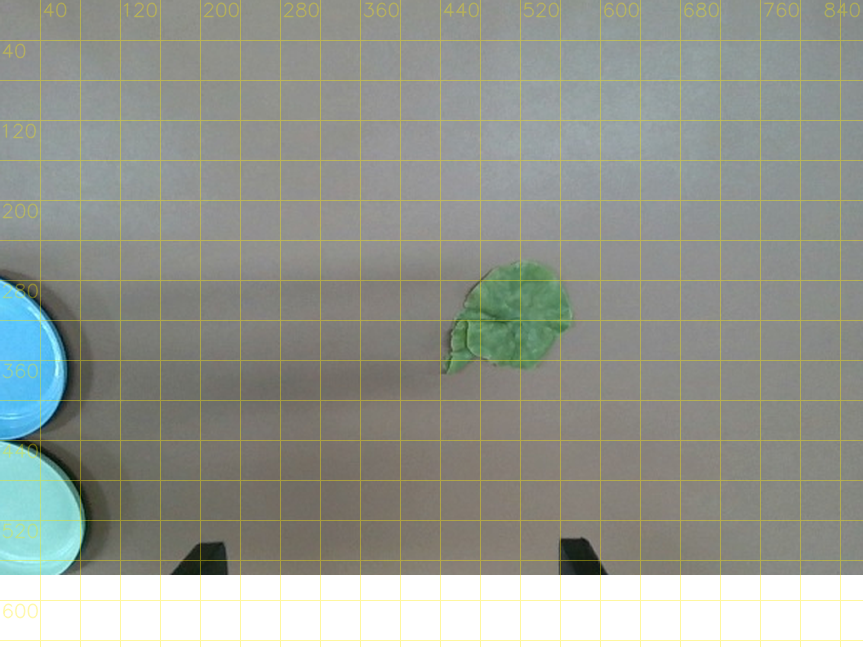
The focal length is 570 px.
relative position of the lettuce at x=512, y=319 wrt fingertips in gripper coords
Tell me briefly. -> To get to the lettuce at x=512, y=319: 0.097 meters right, 0.035 meters up and 0.424 meters forward.
